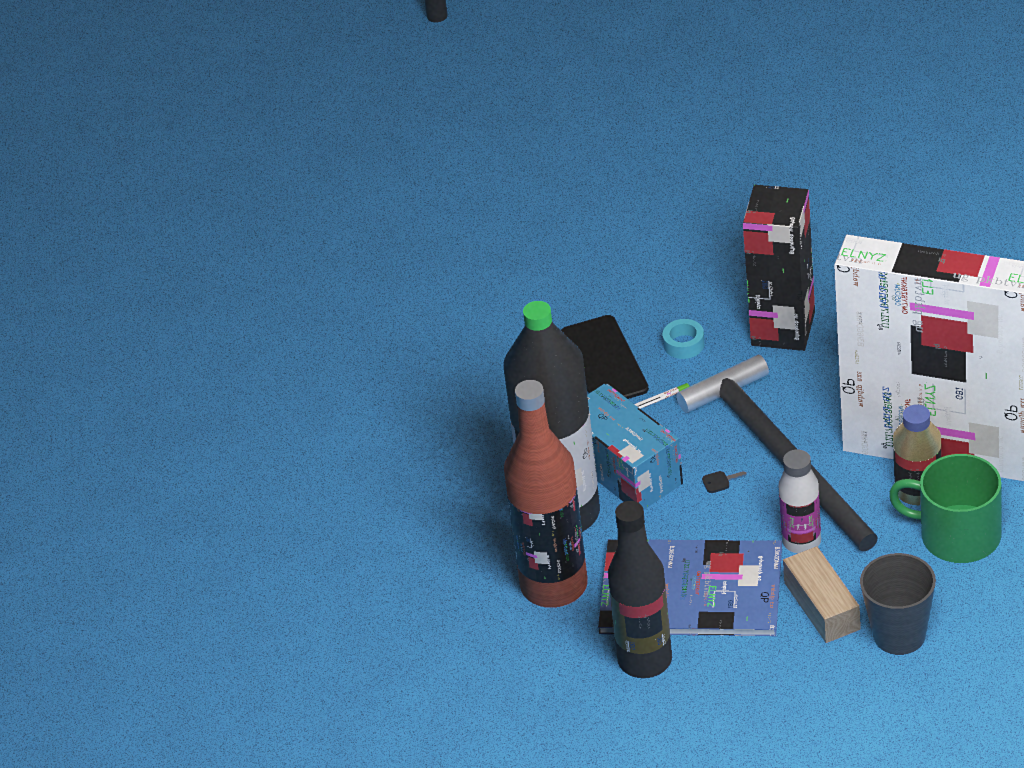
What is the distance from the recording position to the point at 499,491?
4.224 metres

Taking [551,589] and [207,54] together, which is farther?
[207,54]

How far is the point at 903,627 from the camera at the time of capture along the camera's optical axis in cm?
394.8

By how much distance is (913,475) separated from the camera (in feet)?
13.495

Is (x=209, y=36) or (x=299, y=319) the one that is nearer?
(x=299, y=319)

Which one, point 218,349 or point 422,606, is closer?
point 422,606

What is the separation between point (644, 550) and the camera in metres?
3.888

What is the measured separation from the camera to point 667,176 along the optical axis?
458.9 centimetres

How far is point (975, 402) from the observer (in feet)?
13.431

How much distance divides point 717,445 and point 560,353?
0.324 m

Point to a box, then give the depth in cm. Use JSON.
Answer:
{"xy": [779, 267], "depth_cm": 425.6}

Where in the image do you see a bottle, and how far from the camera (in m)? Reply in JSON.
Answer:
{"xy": [638, 598], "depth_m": 3.911}

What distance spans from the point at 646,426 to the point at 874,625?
1.238 feet

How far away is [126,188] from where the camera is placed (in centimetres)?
467.1

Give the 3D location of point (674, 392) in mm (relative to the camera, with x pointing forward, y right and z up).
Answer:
(4304, 190, -10)

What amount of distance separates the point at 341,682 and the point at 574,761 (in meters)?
0.287

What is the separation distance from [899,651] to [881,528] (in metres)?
0.191

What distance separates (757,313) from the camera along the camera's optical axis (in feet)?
14.159

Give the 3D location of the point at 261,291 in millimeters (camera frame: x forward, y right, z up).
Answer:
(4507, -306, 113)
